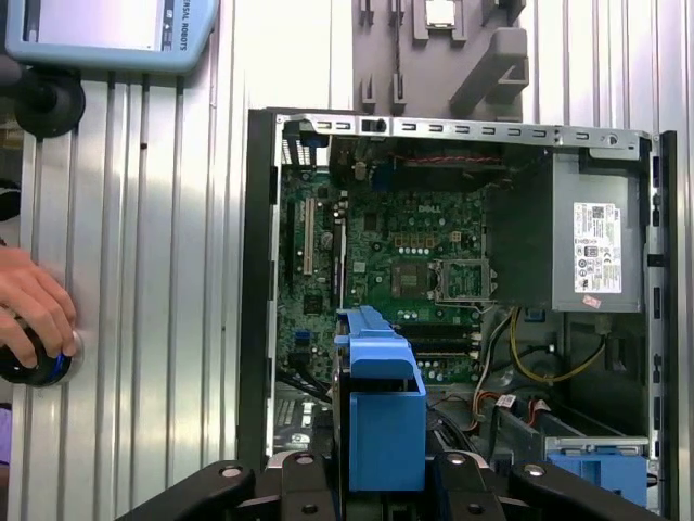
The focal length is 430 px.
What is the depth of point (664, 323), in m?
0.357
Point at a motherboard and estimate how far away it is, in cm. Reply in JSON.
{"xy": [401, 252], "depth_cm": 49.4}
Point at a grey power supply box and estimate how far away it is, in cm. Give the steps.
Pixel: (565, 252)
Edge pixels: (565, 311), (569, 150)
Size in the image = √((569 - 565)² + (311 - 150)²) = 161 px
Real size ≈ 13.8 cm
Distance from the camera = focal length × real size / size in the image = 430 × 13.8 / 161 = 36.9 cm
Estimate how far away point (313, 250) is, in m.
0.488
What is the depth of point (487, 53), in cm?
40.2
